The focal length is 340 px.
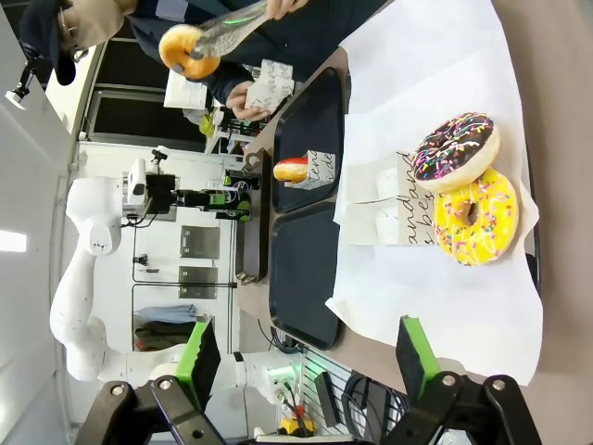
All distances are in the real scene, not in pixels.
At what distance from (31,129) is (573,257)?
10.071 ft

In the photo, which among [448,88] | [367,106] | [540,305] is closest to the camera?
[540,305]

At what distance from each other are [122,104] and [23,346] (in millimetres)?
2787

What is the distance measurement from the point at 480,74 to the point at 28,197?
9.847ft

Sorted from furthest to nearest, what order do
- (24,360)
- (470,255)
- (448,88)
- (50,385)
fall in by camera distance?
(50,385) > (24,360) > (448,88) > (470,255)

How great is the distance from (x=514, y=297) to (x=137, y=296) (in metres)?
3.479

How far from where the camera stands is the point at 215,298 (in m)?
3.384

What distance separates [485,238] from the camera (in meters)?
0.259

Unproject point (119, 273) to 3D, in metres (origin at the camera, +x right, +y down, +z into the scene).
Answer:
(-1.836, 0.464, 3.130)

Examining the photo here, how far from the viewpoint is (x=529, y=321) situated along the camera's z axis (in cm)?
23.2

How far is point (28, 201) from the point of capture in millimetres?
2119

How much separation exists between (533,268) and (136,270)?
11.431 ft

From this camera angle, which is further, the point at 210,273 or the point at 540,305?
the point at 210,273

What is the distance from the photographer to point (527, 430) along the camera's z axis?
6.1 centimetres

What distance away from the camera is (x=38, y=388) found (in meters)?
2.133

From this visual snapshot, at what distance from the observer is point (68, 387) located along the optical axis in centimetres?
266.1

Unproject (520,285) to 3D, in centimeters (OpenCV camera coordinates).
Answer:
(19.6, 4.9, 24.7)

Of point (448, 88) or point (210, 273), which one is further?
point (210, 273)

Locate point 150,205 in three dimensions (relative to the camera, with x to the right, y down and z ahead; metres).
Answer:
(-0.309, -0.050, 0.661)

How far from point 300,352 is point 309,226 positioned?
0.533 metres

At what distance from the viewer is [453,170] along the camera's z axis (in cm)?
25.7

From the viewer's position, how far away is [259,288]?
0.917 m

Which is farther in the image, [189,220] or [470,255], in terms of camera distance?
[189,220]
